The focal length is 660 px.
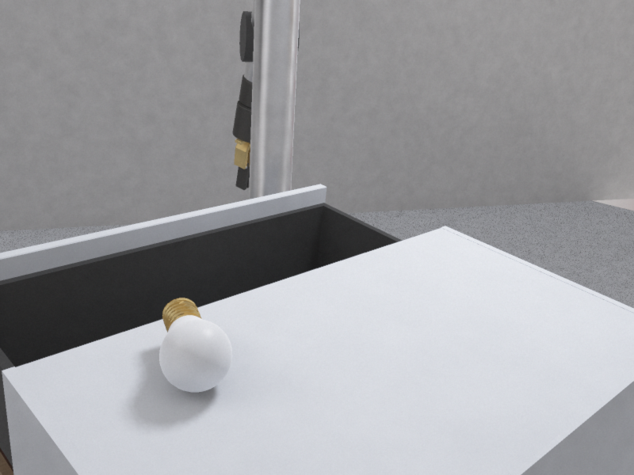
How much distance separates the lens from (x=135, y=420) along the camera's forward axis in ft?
1.32

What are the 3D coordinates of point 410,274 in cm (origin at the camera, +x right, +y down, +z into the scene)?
(8.9, 3.5, 62.4)

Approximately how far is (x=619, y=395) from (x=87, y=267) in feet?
1.60

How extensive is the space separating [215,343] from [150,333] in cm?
9.5

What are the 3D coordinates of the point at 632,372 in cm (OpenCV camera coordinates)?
(24.3, 10.4, 50.7)

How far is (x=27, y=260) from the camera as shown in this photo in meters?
0.61

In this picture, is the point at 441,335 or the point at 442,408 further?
the point at 441,335

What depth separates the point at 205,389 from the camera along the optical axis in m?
0.42

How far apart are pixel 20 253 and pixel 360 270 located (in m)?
0.32

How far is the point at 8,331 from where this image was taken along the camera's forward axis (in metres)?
0.62

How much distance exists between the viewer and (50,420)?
394 mm

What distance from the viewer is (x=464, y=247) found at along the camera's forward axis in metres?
0.69

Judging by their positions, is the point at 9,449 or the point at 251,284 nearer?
the point at 9,449

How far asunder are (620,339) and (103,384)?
1.355 feet

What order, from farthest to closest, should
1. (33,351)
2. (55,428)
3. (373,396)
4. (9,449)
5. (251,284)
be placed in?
(251,284) > (33,351) > (9,449) > (373,396) > (55,428)

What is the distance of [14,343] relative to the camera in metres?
0.63

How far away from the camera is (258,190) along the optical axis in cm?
93.5

